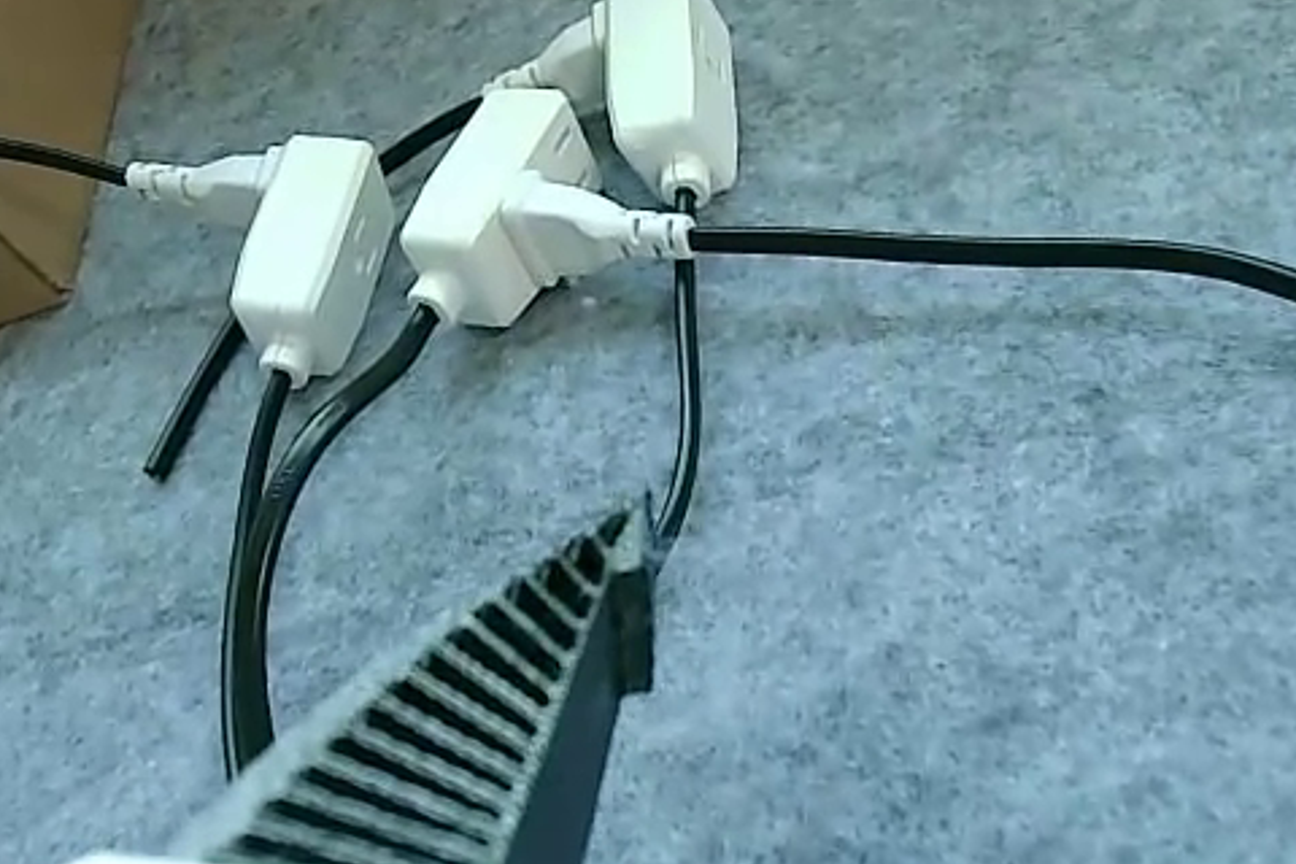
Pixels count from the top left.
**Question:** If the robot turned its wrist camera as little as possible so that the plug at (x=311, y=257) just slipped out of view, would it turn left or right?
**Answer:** right

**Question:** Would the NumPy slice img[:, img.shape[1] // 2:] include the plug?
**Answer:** no

